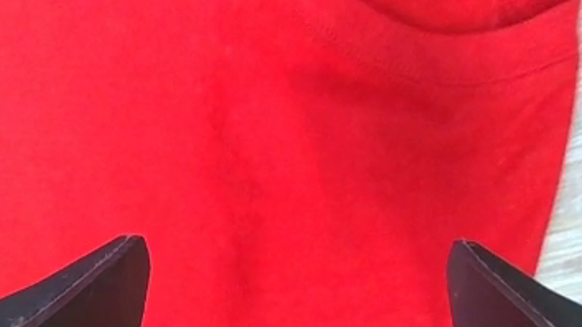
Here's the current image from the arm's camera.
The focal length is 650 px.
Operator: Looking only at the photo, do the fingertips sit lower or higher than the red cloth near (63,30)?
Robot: lower
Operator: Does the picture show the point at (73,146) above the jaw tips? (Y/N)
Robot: Y
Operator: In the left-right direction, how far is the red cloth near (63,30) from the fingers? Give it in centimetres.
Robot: left by 10
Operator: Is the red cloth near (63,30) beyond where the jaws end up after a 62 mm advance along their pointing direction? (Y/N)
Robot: Y
